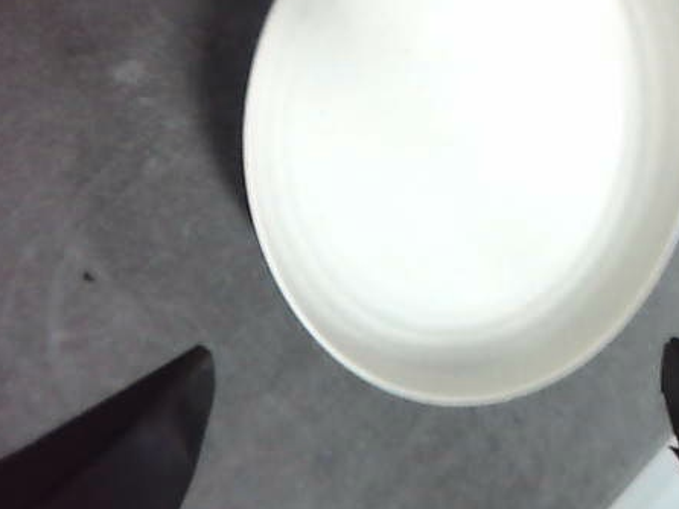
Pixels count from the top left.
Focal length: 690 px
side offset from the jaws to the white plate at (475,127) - 1.3 centimetres right
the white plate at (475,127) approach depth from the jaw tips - 16.8 centimetres
